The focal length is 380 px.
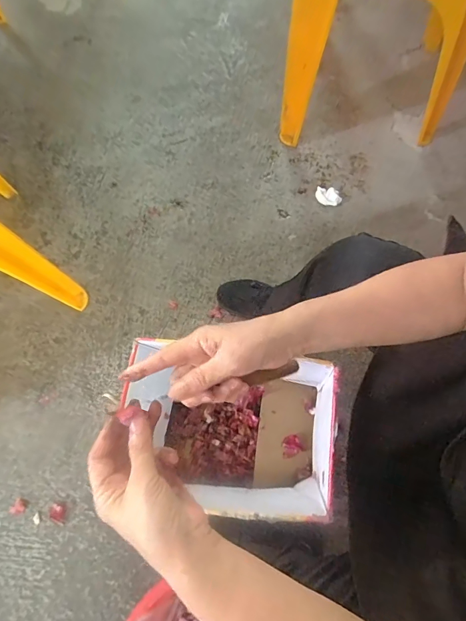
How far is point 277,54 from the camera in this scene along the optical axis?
108.5 cm

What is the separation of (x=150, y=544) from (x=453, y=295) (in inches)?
13.72

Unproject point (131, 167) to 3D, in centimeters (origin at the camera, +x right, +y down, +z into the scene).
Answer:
(-27.5, -39.0, 103.9)

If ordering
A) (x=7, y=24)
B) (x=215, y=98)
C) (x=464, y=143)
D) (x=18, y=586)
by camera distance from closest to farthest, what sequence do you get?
(x=18, y=586) < (x=464, y=143) < (x=215, y=98) < (x=7, y=24)

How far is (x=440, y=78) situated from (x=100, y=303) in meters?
0.917

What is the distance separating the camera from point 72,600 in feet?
2.405

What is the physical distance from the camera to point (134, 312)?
91.8 cm

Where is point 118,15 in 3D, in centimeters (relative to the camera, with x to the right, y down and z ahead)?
(-35.8, -92.4, 120.1)

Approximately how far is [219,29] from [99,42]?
0.378 metres

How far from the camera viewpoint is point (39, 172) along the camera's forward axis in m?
1.053

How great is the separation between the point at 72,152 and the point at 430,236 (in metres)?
0.989

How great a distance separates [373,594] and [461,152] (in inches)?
40.94

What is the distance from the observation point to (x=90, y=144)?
1.078m

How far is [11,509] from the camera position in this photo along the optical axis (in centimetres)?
78.9

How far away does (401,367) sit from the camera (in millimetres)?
446

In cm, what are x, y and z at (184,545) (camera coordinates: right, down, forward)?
(-3.8, 18.6, 29.7)

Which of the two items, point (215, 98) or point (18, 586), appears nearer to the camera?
point (18, 586)

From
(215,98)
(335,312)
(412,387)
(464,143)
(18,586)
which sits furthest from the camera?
(215,98)

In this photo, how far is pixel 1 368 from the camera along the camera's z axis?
890 mm

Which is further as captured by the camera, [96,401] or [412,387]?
[96,401]

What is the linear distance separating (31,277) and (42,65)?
0.824 m

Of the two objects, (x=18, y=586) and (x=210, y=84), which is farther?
(x=210, y=84)

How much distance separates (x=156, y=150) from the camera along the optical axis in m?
1.032
